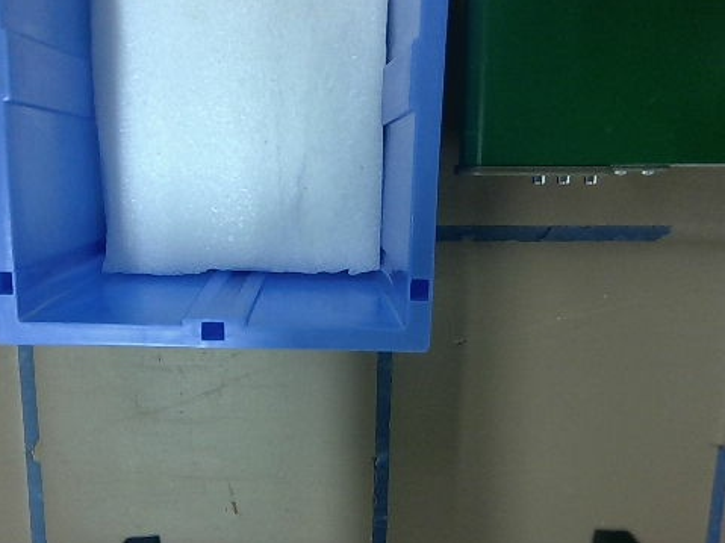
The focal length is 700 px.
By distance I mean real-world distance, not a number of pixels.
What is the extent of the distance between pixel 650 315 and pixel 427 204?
237 mm

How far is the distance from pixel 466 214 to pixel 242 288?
0.518 ft

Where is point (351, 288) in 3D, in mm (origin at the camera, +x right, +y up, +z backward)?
(-6, -10, -411)

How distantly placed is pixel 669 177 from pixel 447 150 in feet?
0.478

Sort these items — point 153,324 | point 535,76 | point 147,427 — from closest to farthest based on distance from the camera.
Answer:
point 153,324
point 535,76
point 147,427

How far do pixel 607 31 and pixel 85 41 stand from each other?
11.11 inches

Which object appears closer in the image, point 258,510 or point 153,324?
point 153,324

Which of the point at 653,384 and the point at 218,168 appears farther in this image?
the point at 653,384

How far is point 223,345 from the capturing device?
319 mm

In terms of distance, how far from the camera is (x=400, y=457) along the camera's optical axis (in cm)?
48.3

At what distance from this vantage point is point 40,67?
332 millimetres

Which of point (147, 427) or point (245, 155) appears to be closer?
point (245, 155)

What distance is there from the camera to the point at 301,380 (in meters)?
0.469

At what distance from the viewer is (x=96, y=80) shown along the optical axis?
1.301 ft

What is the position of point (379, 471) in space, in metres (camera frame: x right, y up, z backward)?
(0.011, -0.139, -0.483)

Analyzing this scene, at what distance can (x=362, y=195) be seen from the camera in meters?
0.420

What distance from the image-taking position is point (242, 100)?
0.405 m

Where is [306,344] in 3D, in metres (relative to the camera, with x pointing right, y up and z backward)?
(-0.026, -0.034, -0.325)

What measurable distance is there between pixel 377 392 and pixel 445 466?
7.3cm

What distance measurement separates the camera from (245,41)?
0.400 m

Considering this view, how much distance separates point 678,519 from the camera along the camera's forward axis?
0.507m

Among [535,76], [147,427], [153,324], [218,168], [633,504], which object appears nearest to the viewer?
[153,324]

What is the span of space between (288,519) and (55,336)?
0.240 metres
